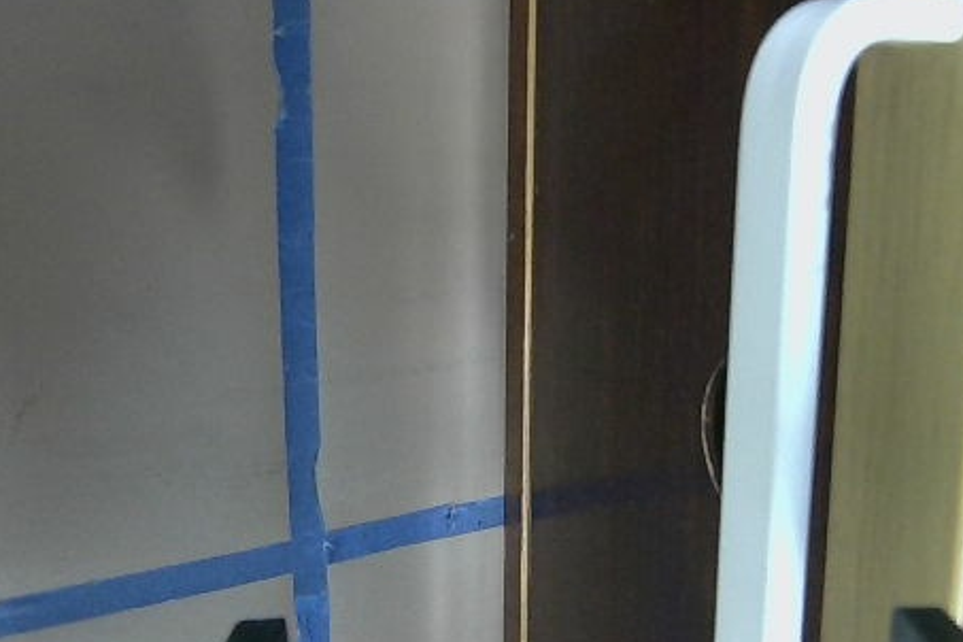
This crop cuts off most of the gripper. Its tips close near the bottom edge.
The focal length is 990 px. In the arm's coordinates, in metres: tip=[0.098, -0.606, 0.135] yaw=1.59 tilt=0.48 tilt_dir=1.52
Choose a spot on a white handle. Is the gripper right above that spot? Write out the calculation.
White handle: at (815, 43)
Going straight down, the gripper lands at: (332, 425)
Error right in the picture: about 0.024 m
Error up in the picture: about 0.093 m
Picture right, in the arm's axes = (cos(yaw), sin(yaw)) = (cos(1.59), sin(1.59)) = (-0.019, 1.000)
Picture up, in the arm's axes = (-sin(yaw), cos(yaw)) = (-1.000, -0.019)
Move = error right * picture right + error up * picture up = 0.024 * (-0.019, 1.000) + 0.093 * (-1.000, -0.019) = (-0.093, 0.022) m
Goal = tip + move = (0.098, -0.606) + (-0.093, 0.022) = (0.005, -0.584) m
Distance to move = sqrt((-0.093)^2 + 0.022^2) = 0.096 m
Lined up (within 0.02 m)? 0.096 >= 0.02, so no
